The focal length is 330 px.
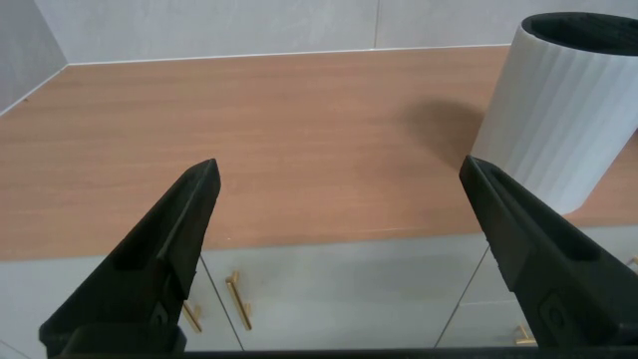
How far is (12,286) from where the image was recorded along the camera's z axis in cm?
40.6

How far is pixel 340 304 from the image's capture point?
1.776ft

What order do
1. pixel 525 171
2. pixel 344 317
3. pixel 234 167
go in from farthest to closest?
pixel 344 317 > pixel 234 167 > pixel 525 171

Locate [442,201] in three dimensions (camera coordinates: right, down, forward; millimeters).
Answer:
(163, 24, 424)

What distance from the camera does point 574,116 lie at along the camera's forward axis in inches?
12.76

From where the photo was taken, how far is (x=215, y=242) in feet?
1.236

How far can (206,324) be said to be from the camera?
0.555 m

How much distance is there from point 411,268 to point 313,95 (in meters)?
0.382

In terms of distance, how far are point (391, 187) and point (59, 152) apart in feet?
1.757

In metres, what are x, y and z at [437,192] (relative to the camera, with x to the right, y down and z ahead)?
(0.161, 0.012, 0.436)

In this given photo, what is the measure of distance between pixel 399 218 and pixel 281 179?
0.172 meters

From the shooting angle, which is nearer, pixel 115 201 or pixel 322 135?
pixel 115 201

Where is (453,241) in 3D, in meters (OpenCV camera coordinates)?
(0.181, 0.078, 0.431)

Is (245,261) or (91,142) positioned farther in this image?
(91,142)

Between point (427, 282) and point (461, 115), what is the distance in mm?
308

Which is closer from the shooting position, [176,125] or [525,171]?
[525,171]

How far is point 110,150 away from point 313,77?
42.5 centimetres

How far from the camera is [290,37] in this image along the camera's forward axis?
80.0 centimetres

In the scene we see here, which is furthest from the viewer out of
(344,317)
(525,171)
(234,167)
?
(344,317)

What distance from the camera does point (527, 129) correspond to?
35.9 cm

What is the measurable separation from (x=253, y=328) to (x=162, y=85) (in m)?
0.542

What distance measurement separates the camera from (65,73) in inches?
29.92

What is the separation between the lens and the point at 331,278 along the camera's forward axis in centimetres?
47.2
